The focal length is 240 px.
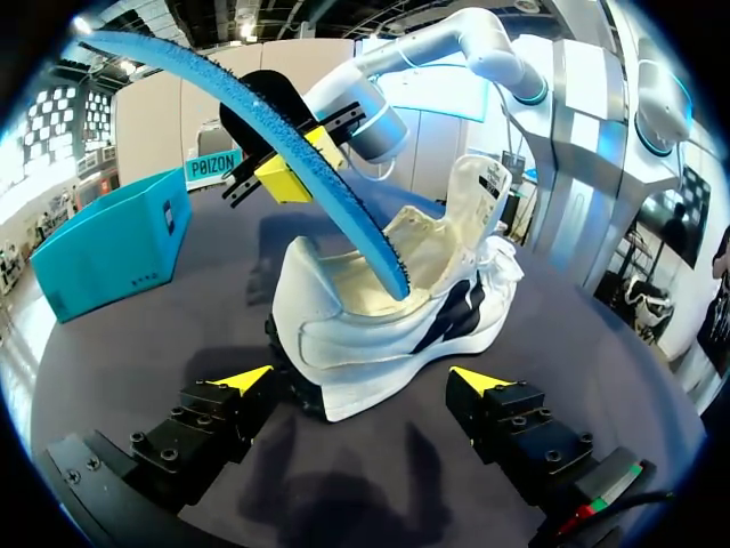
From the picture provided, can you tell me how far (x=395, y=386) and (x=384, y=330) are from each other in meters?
0.068

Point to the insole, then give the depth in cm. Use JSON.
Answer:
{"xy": [342, 208], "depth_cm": 6.9}

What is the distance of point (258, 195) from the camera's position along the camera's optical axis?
0.628 metres

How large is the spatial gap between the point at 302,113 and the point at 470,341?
249 mm

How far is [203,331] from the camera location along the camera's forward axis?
216 millimetres

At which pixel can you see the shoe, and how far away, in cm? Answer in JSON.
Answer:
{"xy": [378, 337], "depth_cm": 13.4}

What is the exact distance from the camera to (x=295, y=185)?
0.350 ft

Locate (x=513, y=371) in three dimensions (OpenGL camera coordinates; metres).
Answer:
(0.150, -0.091, -0.194)

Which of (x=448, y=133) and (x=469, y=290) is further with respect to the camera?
(x=448, y=133)

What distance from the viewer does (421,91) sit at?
1440 millimetres

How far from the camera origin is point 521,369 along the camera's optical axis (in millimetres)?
195

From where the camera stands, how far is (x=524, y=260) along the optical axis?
39.2cm

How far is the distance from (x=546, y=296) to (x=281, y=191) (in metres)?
0.388

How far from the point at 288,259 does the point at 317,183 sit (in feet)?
0.210

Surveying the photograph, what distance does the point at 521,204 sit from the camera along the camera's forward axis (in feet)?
7.310

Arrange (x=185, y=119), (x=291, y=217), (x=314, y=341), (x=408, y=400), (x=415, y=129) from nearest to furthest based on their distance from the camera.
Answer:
1. (x=314, y=341)
2. (x=408, y=400)
3. (x=291, y=217)
4. (x=185, y=119)
5. (x=415, y=129)

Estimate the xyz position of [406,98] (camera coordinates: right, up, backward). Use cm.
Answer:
(34.6, 143.4, -149.5)

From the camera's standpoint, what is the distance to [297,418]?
0.513 ft

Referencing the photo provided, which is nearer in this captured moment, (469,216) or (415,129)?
(469,216)
